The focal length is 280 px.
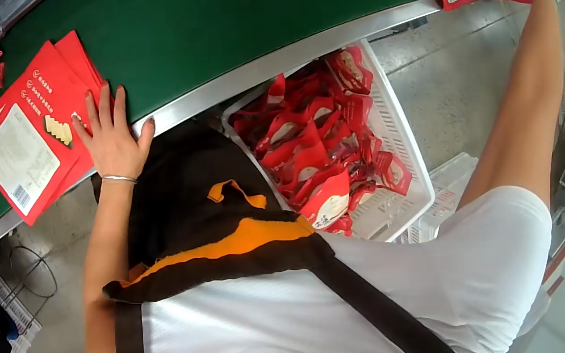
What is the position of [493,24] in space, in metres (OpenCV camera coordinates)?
(1.467, -0.971, 1.222)

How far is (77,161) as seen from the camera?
1.224ft

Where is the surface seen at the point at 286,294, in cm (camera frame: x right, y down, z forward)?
(0.4, 9.2, 20.0)

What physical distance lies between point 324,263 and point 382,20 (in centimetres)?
47.5

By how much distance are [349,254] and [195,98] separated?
0.33m

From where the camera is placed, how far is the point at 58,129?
0.35 m

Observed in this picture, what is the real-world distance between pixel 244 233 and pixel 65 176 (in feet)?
1.16

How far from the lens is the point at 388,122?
0.87 meters

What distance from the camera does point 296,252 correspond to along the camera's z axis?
0.24m

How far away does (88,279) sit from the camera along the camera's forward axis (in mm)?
308

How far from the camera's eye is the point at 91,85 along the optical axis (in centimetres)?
34.8

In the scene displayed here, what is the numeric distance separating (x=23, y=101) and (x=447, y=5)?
0.90 meters

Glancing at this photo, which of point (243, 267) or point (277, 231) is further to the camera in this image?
point (277, 231)

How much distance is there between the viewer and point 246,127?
740 mm

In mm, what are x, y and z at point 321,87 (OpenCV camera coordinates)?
(135, -298, 883)

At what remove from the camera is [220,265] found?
0.24m

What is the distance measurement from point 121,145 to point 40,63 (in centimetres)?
23.4

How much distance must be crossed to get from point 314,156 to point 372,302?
59.4cm

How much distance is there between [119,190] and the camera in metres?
0.37
